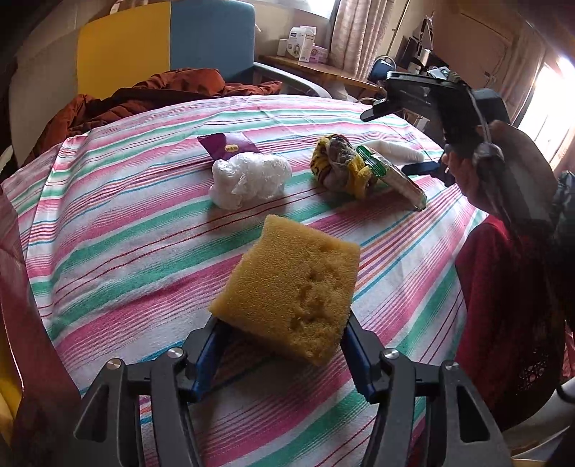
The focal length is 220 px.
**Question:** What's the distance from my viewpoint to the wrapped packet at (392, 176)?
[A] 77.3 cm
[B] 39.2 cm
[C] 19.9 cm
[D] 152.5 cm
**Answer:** [C] 19.9 cm

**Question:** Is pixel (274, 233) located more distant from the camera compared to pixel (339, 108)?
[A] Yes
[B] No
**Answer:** [B] No

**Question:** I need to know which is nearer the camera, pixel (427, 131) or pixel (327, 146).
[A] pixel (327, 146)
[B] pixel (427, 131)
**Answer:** [A] pixel (327, 146)

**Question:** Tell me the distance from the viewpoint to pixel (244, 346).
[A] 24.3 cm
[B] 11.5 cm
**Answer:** [B] 11.5 cm

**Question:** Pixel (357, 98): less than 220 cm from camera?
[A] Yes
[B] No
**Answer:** [A] Yes

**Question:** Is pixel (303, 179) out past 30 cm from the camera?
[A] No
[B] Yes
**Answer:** [A] No

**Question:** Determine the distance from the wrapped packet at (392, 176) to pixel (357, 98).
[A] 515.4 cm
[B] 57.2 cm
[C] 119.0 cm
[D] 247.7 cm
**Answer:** [C] 119.0 cm

